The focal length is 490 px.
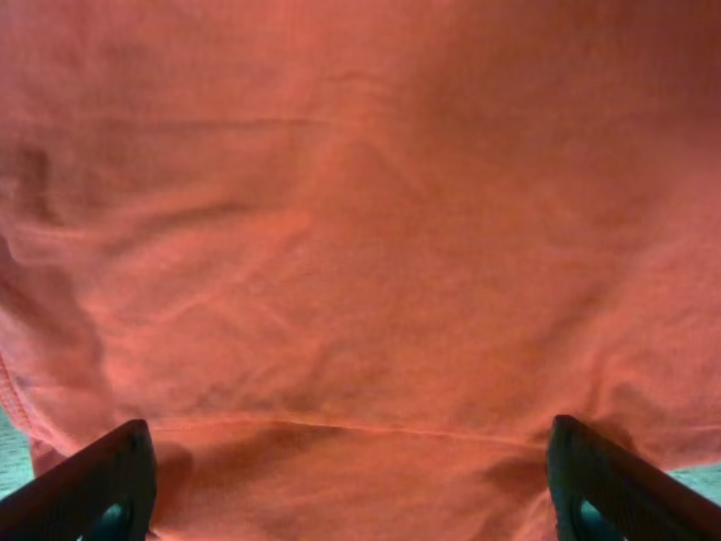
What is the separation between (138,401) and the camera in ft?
0.634

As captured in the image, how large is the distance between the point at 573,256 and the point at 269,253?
0.367 feet

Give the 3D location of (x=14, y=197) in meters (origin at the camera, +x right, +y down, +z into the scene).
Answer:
(-0.131, -0.028, 0.182)

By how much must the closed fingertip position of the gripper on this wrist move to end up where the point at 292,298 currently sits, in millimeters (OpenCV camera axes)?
(-24, -24, 90)

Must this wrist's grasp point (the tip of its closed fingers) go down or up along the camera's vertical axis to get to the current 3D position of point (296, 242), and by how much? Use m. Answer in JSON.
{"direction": "up", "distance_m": 0.044}

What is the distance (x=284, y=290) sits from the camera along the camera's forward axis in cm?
18.4

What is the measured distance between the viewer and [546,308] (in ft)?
0.598

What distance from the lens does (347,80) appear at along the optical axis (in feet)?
0.564

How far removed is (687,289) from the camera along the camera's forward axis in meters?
0.180

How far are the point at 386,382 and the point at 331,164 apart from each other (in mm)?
85

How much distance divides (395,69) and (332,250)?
68mm

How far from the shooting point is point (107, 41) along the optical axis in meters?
0.172

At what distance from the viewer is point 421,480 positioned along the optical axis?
0.638ft

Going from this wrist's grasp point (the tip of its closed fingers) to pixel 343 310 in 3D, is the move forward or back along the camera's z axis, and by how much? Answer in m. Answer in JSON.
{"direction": "forward", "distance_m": 0.090}

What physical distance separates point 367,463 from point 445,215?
0.102 m

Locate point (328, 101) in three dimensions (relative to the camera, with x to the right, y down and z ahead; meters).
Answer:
(-0.011, -0.060, 0.173)

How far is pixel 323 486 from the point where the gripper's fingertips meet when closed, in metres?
0.113

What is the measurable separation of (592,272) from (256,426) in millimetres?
141

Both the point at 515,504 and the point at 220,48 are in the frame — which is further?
the point at 515,504

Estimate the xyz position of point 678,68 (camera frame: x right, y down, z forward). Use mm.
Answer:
(109, -70, 168)

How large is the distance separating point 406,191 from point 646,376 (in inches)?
4.54

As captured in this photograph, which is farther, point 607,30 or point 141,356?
point 141,356

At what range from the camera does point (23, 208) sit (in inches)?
7.18

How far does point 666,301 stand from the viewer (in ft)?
0.593
